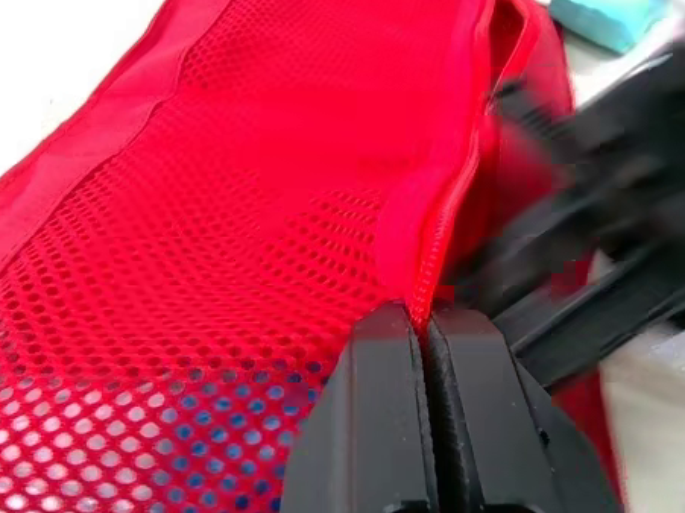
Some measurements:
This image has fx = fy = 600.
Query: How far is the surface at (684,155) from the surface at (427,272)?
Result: about 58 millimetres
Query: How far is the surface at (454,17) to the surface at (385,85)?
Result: about 61 millimetres
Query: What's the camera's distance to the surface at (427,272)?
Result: about 106 millimetres
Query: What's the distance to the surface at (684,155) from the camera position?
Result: about 114 millimetres
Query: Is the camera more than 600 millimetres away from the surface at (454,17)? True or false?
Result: false
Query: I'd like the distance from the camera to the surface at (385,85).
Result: about 213 millimetres
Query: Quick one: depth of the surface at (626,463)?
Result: about 147 millimetres
